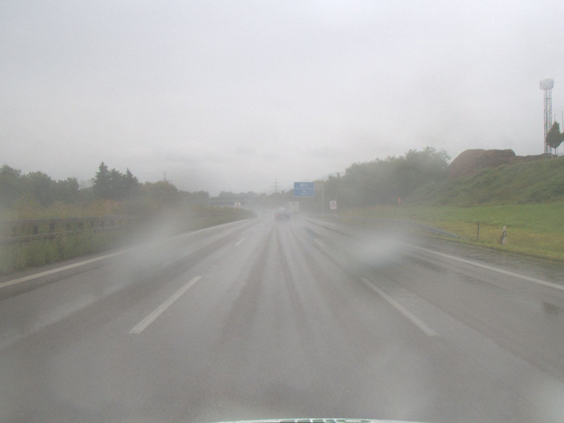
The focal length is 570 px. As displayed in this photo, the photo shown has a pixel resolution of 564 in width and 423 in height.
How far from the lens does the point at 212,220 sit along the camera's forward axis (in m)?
56.7

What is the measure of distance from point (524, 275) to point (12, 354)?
11736mm

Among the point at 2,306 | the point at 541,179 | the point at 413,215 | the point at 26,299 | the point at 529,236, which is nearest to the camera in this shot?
the point at 2,306

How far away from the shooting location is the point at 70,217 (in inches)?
800

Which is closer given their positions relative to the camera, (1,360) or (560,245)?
(1,360)

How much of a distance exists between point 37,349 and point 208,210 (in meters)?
56.5

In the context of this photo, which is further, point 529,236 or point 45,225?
point 529,236

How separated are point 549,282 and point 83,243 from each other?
45.8ft

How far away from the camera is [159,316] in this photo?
8.34 meters

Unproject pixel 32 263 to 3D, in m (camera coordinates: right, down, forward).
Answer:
(-6.55, 1.30, 15.10)

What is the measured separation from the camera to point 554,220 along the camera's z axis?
116 feet

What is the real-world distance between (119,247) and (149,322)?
15.5 m

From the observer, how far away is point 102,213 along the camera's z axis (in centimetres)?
2392

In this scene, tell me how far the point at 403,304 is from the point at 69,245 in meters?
11.8

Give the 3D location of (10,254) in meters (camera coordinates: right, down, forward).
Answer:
(-6.61, 0.99, 14.02)

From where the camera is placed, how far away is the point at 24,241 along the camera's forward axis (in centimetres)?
1524

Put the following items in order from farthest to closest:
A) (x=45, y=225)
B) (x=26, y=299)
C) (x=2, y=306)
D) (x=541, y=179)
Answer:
(x=541, y=179)
(x=45, y=225)
(x=26, y=299)
(x=2, y=306)

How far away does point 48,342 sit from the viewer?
21.7 ft

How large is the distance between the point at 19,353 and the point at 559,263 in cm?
1677

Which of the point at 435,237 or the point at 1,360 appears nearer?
the point at 1,360

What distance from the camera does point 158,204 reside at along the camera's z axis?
34.0 metres

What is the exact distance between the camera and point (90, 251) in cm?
1895

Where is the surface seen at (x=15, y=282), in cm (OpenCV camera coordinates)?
(-556, 140, 1202)
